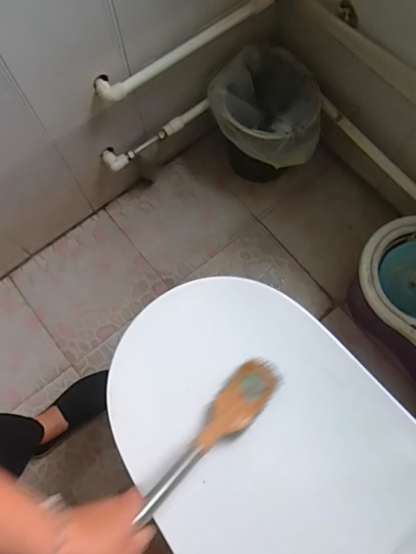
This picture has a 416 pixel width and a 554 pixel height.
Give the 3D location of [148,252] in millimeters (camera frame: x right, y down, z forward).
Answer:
(-156, -64, 1095)

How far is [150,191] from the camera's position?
1120mm

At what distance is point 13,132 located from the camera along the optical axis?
738mm

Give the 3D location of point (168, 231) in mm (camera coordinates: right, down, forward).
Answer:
(-106, -122, 1105)

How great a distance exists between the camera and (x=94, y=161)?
0.96m

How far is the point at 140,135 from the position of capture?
0.97 meters

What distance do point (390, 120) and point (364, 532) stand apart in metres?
0.82

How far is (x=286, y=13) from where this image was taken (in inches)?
34.31

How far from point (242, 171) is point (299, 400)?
2.248 ft

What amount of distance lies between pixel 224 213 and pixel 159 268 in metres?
0.22

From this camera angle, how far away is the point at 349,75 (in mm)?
917

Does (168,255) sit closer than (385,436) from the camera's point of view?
No

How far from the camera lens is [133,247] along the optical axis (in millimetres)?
1088

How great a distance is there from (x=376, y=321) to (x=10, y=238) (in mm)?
883

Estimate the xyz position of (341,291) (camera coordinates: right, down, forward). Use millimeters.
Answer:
(332, 36, 1032)

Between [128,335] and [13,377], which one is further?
[13,377]

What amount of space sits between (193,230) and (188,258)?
7.7 cm

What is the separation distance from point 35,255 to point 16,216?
0.17m

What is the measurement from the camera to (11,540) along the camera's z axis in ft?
1.00

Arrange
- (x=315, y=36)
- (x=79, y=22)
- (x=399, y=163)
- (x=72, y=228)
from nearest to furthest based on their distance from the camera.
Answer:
(x=79, y=22), (x=315, y=36), (x=399, y=163), (x=72, y=228)

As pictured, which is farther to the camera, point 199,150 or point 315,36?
point 199,150

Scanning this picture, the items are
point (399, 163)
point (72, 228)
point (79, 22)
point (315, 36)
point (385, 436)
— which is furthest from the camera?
point (72, 228)

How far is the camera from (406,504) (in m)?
0.52
